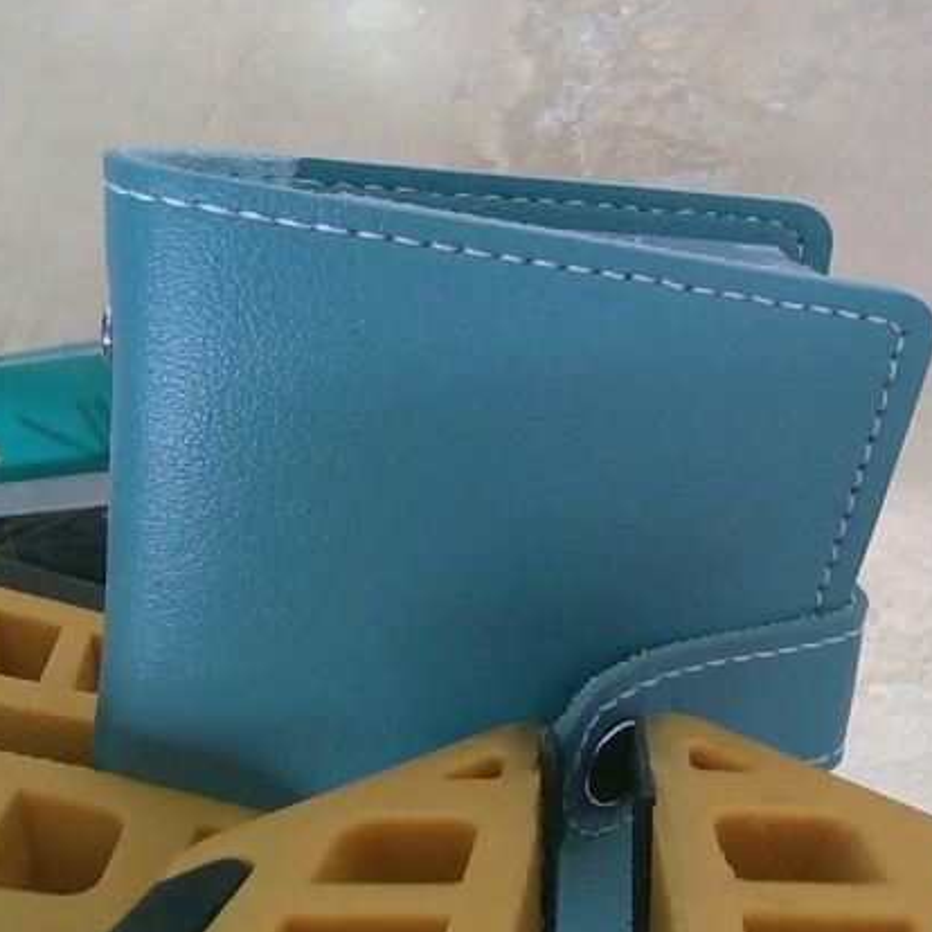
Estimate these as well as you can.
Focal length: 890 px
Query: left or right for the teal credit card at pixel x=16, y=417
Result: Left, that's it.
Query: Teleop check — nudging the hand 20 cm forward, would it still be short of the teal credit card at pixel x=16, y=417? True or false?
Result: false
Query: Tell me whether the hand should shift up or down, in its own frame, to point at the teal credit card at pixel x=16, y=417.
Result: You'd move down.
